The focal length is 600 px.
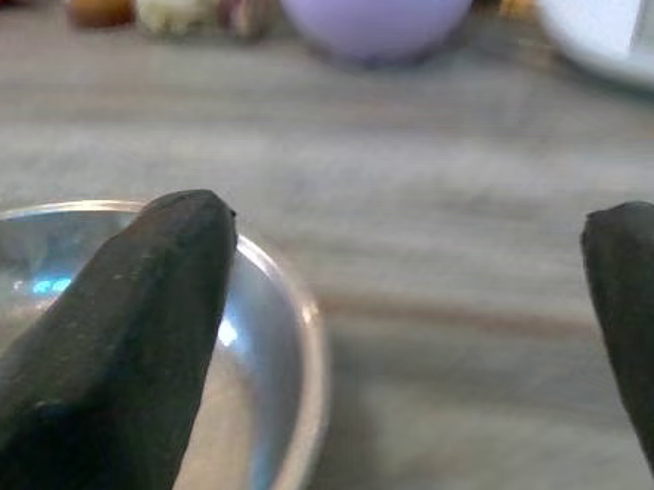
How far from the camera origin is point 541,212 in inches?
9.43

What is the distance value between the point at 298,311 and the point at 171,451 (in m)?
0.090

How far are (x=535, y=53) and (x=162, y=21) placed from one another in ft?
0.852

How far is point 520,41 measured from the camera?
1.331 ft

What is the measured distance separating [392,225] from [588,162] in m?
0.108

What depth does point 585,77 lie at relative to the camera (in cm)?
35.5

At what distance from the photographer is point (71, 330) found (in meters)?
0.065

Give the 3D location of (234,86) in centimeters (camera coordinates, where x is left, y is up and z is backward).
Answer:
(5.5, 9.5, -35.6)

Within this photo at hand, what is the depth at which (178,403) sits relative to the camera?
0.250 feet

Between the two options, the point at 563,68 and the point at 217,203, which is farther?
the point at 563,68

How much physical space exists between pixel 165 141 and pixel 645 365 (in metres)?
0.261

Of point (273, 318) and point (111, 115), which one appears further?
point (111, 115)

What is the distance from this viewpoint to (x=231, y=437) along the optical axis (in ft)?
0.519

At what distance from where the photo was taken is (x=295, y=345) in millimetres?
162

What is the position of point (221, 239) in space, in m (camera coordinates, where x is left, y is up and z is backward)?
(0.016, 0.001, -0.096)

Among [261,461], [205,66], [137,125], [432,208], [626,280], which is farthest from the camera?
[205,66]

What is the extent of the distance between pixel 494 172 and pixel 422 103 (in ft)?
0.270

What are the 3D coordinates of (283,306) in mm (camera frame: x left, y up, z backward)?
(12, -17, -169)

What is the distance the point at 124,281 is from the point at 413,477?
0.104 meters

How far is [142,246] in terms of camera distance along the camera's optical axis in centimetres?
7.8

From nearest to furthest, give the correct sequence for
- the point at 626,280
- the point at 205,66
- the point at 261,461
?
the point at 626,280 < the point at 261,461 < the point at 205,66

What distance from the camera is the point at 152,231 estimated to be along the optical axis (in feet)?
0.269

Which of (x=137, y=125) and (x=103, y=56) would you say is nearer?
(x=137, y=125)
